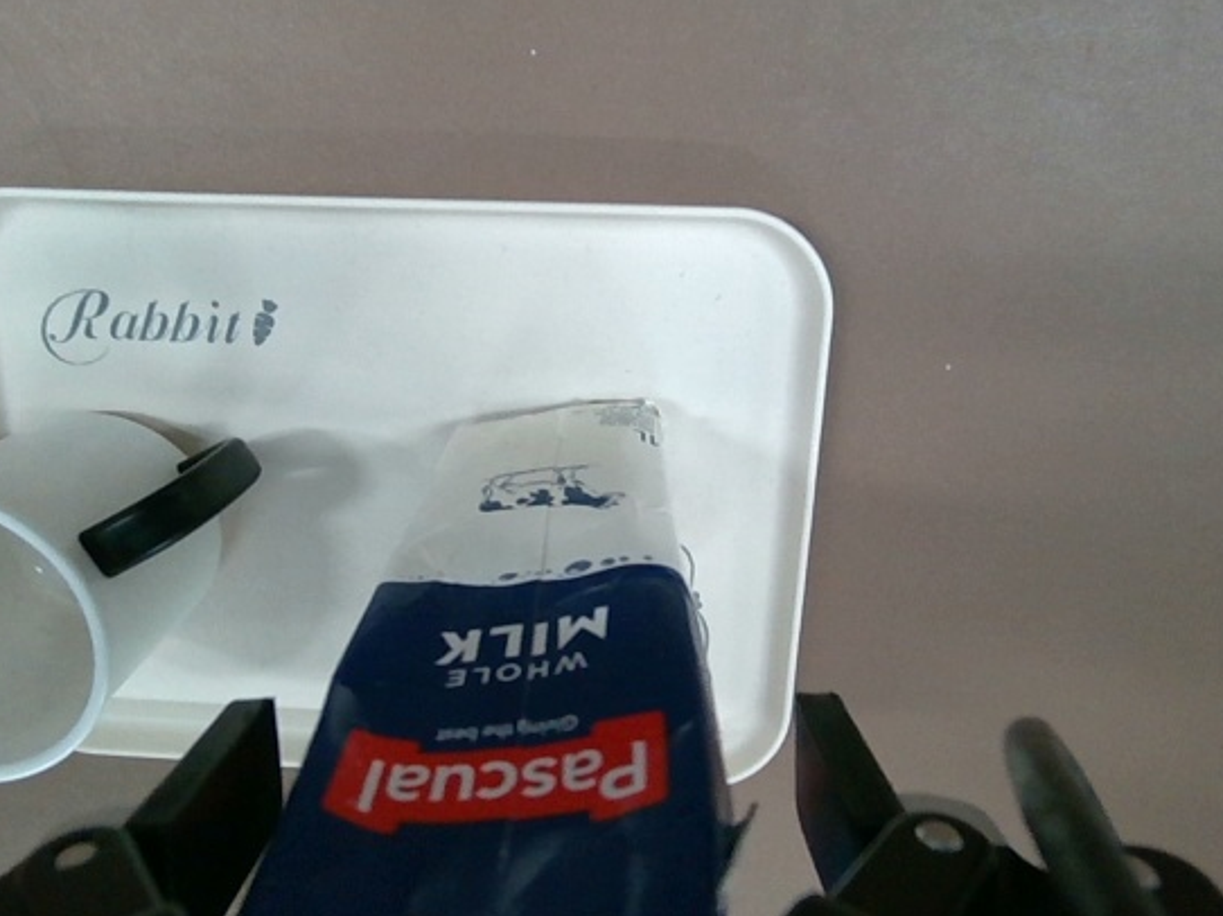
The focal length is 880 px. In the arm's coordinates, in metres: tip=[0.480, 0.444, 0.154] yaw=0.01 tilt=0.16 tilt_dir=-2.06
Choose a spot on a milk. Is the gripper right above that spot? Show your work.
Milk: at (522, 716)
Going straight down, the gripper lands at: (593, 447)
Offset right in the image ≈ 0.002 m
Offset up in the image ≈ 0.019 m (measured parallel to the ground, though from here the point appears below the landing spot)
Image right, in the arm's axes = (cos(yaw), sin(yaw)) = (cos(0.01), sin(0.01)) = (1.000, 0.010)
Image up, in the arm's axes = (-sin(yaw), cos(yaw)) = (-0.010, 1.000)
Move = offset right × image right + offset up × image up = 0.002 × (1.000, 0.010) + 0.019 × (-0.010, 1.000) = (0.002, 0.019) m
Target = tip + move = (0.480, 0.444) + (0.002, 0.019) = (0.482, 0.463) m
Distance to move = √(0.002² + 0.019²) = 0.019 m
Lined up (within 0.02 m)? 0.019 < 0.02, so yes
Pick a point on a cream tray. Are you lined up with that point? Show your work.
Cream tray: at (432, 298)
Going straight down, the gripper lands at: (593, 447)
Offset right in the image ≈ -0.055 m
Offset up in the image ≈ 0.054 m
Image right, in the arm's axes = (cos(yaw), sin(yaw)) = (cos(0.01), sin(0.01)) = (1.000, 0.010)
Image up, in the arm's axes = (-sin(yaw), cos(yaw)) = (-0.010, 1.000)
Move = offset right × image right + offset up × image up = -0.055 × (1.000, 0.010) + 0.054 × (-0.010, 1.000) = (-0.056, 0.053) m
Target = tip + move = (0.480, 0.444) + (-0.056, 0.053) = (0.424, 0.497) m
Distance to move = √((-0.056)² + 0.053²) = 0.077 m
Lined up (within 0.02 m)? 0.077 ≥ 0.02, so no
